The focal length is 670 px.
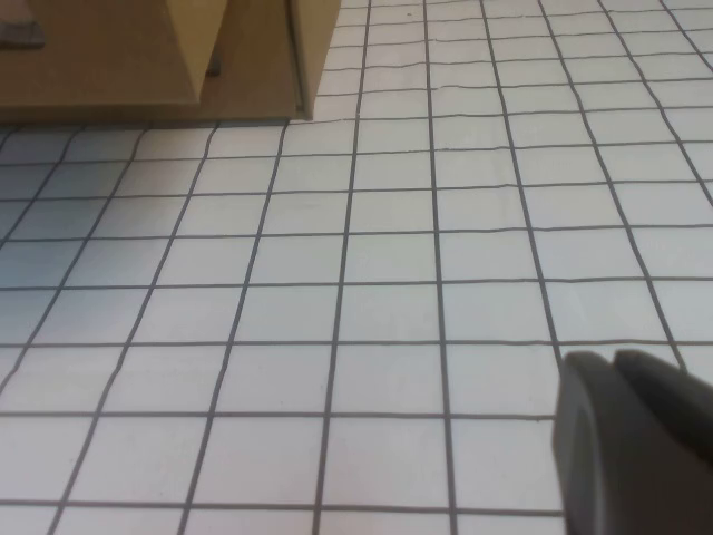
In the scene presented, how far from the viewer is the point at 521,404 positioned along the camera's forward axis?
26.5cm

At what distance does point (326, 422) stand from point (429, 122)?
0.784ft

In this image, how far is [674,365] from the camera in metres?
0.27

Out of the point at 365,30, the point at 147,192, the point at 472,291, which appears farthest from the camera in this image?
the point at 365,30

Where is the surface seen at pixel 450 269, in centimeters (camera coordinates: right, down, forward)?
(5.0, -0.3, 32.8)

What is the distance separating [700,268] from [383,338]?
15.0 centimetres

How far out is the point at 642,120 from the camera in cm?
41.3

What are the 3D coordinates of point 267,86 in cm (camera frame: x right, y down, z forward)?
(-5.1, -12.2, 43.5)

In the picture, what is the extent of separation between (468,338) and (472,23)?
345 millimetres

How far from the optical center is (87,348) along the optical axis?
30.9 centimetres

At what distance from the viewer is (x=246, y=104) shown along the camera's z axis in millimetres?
444

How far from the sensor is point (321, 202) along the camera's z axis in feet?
1.25

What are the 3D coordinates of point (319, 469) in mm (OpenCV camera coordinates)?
(-11, 73, 251)

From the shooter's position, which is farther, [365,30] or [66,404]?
[365,30]

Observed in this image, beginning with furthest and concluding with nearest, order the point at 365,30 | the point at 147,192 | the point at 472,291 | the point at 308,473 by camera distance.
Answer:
the point at 365,30, the point at 147,192, the point at 472,291, the point at 308,473

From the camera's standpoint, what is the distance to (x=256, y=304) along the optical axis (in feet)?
1.05

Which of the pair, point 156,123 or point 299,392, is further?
point 156,123

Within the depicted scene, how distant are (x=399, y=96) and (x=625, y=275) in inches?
8.54

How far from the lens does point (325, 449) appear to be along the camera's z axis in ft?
0.84

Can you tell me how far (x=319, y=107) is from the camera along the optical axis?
46.1cm

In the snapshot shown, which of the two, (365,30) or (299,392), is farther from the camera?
(365,30)

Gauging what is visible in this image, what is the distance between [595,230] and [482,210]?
57 mm

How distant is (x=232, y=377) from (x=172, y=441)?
0.04 metres
